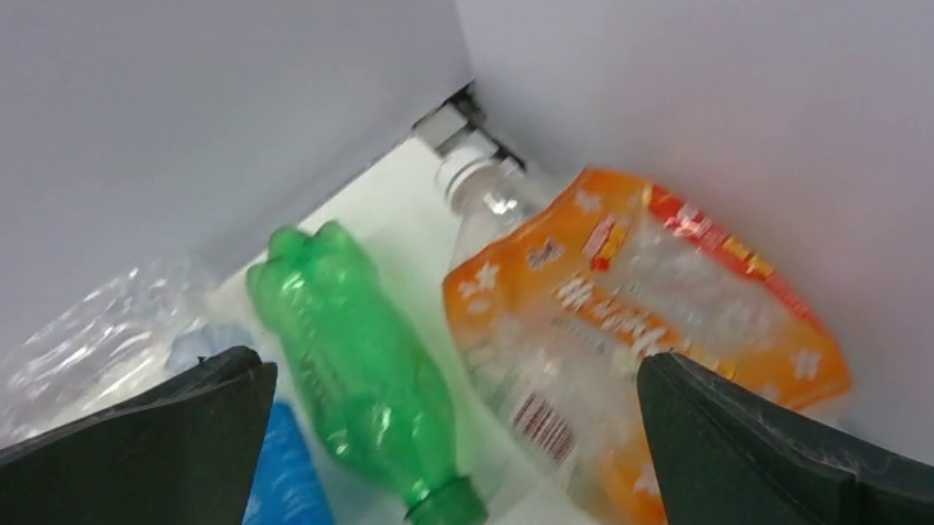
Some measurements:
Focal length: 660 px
**Depth reading at the green bottle?**
10.6in.

**sideways offset the green bottle vs gripper**
1.5in to the left.

